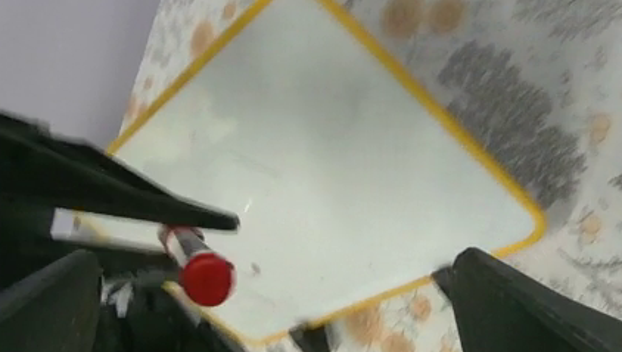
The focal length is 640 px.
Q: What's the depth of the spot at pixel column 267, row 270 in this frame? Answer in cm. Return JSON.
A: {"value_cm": 47.5}
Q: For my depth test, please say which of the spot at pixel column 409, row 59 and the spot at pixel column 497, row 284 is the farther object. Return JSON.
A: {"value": "spot at pixel column 409, row 59"}
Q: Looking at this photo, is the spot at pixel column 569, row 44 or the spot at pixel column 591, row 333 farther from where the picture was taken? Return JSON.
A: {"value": "spot at pixel column 569, row 44"}
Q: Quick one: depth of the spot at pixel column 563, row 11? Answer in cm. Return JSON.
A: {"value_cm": 40.3}
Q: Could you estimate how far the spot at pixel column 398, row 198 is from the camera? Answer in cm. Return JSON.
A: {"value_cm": 38.6}
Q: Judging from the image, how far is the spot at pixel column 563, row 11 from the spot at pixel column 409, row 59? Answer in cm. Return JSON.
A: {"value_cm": 12.0}
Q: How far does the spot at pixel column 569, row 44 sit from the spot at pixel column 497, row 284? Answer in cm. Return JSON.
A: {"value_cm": 32.4}
